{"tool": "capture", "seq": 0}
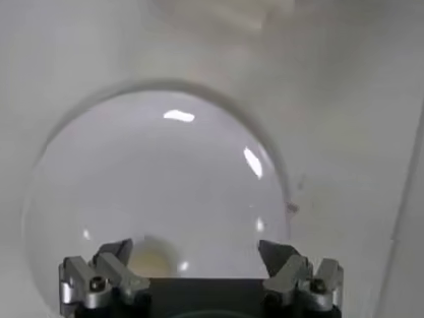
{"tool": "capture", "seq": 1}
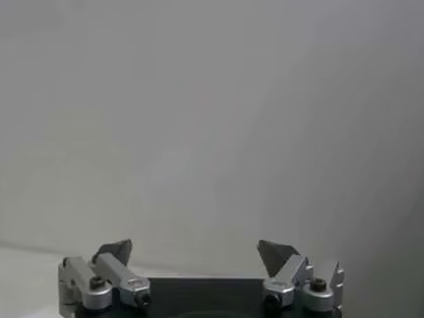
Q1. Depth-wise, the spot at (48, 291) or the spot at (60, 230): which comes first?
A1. The spot at (48, 291)

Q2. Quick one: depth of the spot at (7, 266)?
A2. 20.0 inches

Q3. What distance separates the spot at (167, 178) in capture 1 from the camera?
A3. 22.6 inches

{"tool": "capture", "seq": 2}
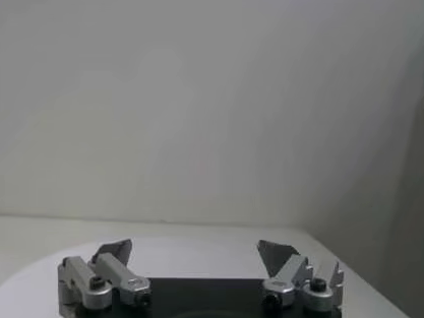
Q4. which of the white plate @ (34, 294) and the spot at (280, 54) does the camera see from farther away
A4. The spot at (280, 54)

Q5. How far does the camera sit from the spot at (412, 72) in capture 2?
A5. 25.9 inches

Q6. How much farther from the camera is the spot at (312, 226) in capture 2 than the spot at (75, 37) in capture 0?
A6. 11.0 inches

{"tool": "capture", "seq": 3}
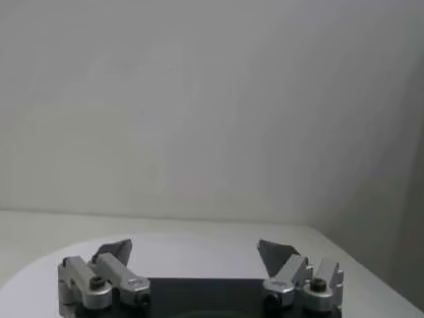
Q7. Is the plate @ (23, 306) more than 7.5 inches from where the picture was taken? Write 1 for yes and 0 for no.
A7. 1

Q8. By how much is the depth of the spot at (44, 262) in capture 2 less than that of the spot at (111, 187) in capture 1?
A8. 8.2 inches

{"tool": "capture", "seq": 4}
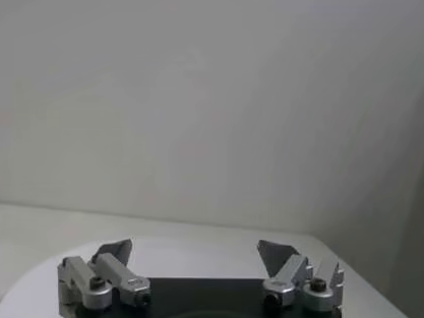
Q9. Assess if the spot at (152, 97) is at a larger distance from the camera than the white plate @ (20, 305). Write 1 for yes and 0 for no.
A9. 1

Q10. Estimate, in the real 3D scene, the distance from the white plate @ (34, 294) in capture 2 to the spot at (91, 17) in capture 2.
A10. 18.7 inches

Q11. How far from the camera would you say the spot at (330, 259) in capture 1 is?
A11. 23.4 inches

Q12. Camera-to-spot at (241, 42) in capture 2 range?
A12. 24.2 inches

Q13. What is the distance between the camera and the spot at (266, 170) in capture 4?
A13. 25.1 inches

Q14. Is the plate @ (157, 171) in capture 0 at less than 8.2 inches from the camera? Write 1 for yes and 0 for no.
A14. 0

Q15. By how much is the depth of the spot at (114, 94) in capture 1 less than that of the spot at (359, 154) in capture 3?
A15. 4.1 inches

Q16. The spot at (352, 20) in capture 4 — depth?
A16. 23.8 inches

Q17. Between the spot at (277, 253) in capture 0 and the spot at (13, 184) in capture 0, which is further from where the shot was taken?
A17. The spot at (13, 184) in capture 0

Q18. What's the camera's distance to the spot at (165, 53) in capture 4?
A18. 22.9 inches

